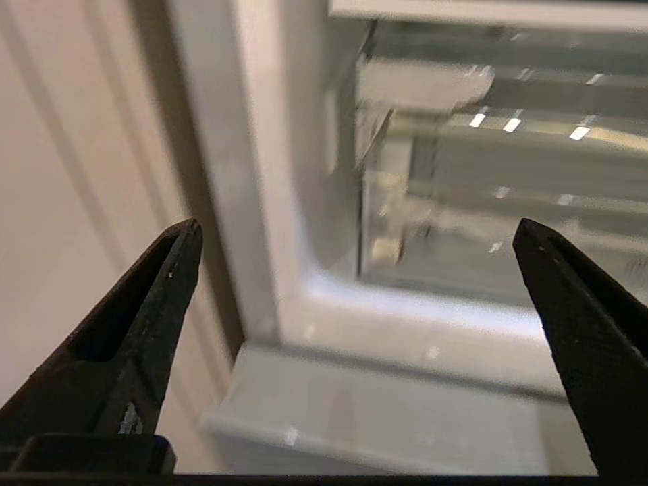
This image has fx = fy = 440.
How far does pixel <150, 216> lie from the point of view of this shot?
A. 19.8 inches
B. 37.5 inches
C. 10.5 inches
C. 10.5 inches
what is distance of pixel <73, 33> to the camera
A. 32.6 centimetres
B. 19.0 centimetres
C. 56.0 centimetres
B. 19.0 centimetres
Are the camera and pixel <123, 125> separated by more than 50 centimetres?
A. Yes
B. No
B. No
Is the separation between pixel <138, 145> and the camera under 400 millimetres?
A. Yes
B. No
A. Yes
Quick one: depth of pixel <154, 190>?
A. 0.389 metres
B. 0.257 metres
B. 0.257 metres
